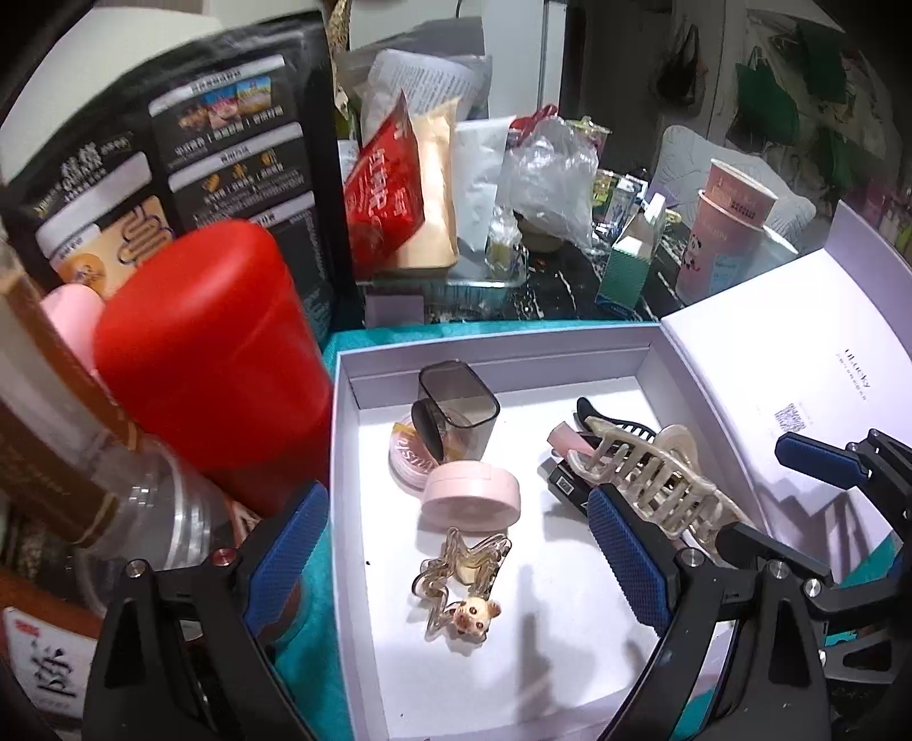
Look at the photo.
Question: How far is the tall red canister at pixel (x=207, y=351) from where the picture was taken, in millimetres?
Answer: Roughly 97 millimetres.

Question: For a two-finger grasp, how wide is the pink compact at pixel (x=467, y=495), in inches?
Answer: About 1.8 inches.

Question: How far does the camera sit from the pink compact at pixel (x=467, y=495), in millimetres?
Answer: Close to 155 millimetres.

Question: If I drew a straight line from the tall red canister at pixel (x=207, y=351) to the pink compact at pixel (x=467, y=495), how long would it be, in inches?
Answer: About 4.8 inches.

